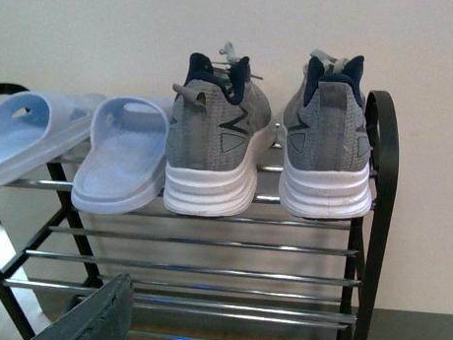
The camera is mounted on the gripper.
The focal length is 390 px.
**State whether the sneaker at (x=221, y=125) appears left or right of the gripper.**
Left.

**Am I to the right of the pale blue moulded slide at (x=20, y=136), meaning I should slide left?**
Yes.

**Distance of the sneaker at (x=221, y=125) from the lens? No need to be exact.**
13 inches.

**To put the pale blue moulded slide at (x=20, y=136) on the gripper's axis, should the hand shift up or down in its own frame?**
Down.

